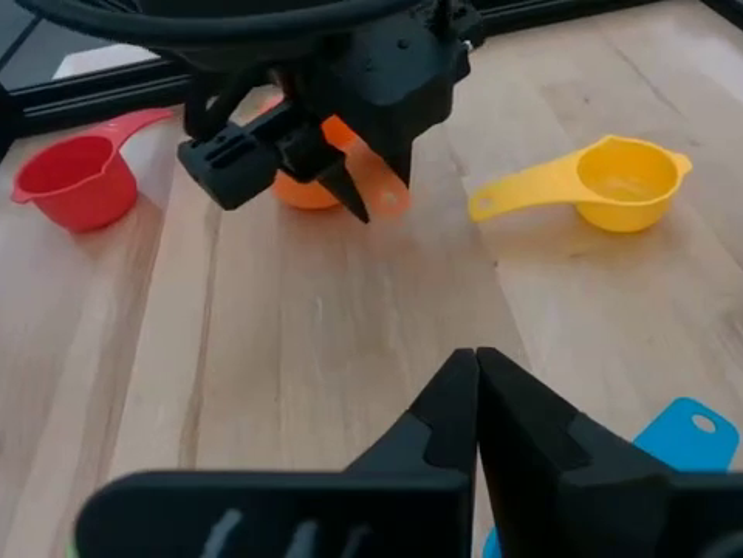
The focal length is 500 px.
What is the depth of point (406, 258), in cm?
33.3
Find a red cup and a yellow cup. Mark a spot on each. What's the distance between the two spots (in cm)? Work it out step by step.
Red cup: pixel (92, 194), depth ~ 37.0 cm
Yellow cup: pixel (623, 175), depth ~ 33.9 cm
Gap across the image ~ 38.4 cm
Depth gap = 37.0 - 33.9 = 3.1 cm
Distance = sqrt(gap across the image**2 + depth gap**2) = sqrt(38.4**2 + 3.1**2) = 38.5 cm
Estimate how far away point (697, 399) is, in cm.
24.8
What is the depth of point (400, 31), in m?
0.22
